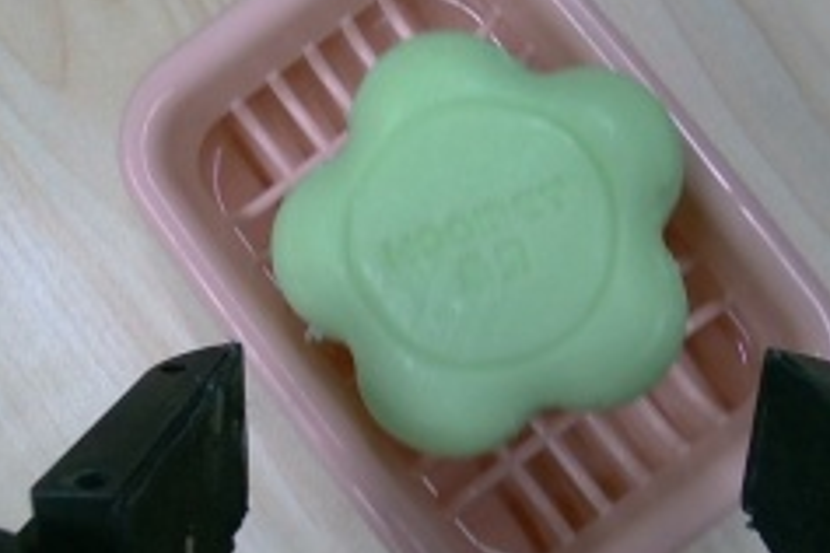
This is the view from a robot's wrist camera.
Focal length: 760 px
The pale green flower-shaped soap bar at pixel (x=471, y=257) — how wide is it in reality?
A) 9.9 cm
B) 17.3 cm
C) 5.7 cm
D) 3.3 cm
C
